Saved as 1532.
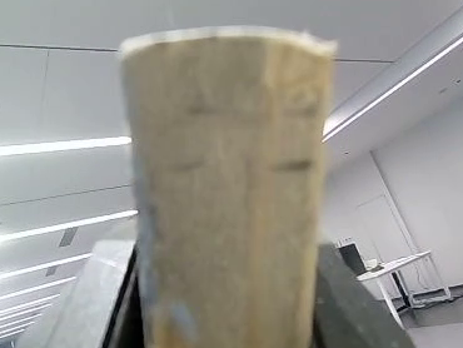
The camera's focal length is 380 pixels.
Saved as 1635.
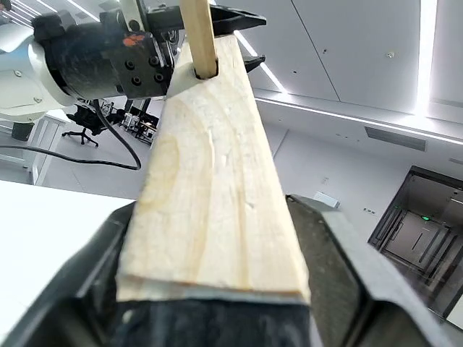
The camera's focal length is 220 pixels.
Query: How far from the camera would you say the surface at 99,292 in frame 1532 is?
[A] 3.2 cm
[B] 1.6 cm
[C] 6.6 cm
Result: C
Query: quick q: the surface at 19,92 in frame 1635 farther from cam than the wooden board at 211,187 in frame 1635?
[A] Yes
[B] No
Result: A
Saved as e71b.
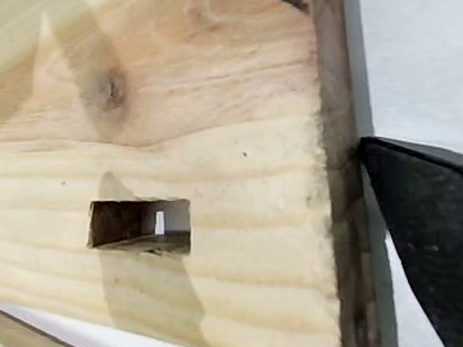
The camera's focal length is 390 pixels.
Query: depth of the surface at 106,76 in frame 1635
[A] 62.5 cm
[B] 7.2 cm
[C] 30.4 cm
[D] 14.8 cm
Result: D
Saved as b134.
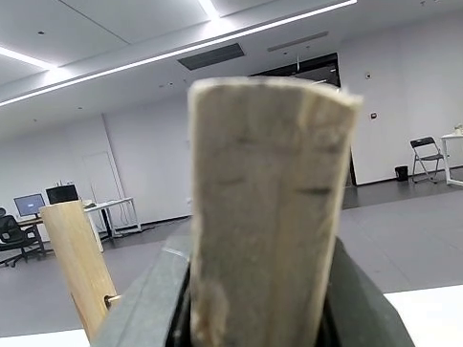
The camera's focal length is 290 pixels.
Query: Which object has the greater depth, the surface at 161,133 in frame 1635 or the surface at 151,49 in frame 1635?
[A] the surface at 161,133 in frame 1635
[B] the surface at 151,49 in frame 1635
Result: B
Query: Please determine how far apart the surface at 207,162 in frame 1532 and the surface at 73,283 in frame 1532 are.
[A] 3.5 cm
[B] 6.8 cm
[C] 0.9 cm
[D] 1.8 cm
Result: A
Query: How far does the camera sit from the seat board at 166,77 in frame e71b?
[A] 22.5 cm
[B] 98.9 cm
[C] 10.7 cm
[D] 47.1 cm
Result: C
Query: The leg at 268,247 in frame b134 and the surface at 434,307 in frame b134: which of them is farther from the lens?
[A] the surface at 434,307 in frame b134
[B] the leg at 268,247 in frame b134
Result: A
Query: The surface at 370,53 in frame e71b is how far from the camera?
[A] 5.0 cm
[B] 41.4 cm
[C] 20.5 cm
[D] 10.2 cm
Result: D
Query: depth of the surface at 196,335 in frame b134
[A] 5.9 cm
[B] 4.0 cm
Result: A
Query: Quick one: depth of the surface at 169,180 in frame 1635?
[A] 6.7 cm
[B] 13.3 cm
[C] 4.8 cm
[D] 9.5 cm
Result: A
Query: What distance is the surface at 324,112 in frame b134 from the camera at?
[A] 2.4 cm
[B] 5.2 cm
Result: B
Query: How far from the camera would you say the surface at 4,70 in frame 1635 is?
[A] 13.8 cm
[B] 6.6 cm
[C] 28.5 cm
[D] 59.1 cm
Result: A
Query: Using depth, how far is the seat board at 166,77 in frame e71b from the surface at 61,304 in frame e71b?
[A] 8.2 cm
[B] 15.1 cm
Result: A
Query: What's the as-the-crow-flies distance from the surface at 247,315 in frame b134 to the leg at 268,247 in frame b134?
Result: 1.5 cm
